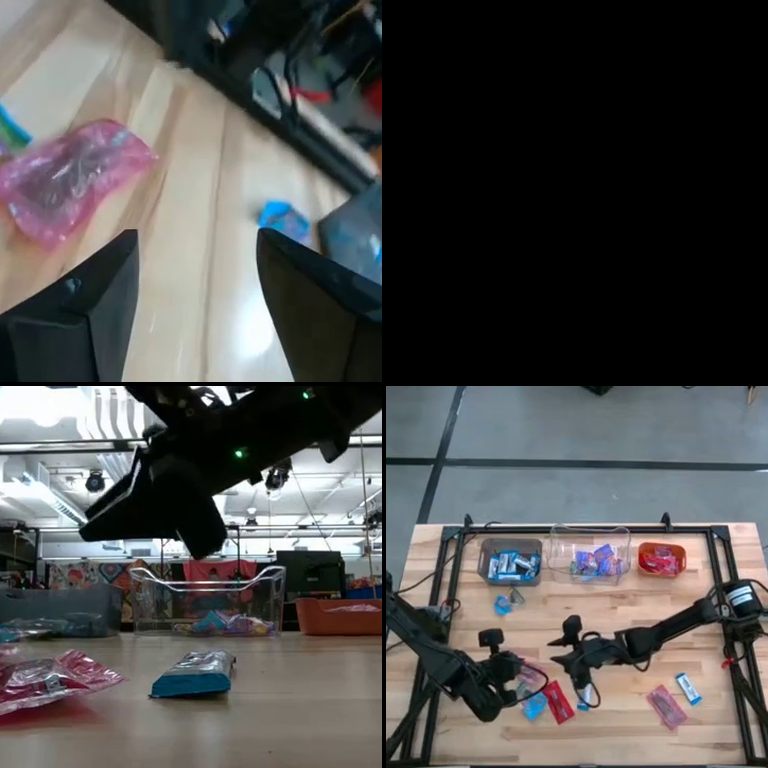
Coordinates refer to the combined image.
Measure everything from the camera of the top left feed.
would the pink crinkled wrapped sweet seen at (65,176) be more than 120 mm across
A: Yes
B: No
B: No
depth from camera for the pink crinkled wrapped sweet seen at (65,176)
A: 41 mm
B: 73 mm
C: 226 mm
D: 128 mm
C: 226 mm
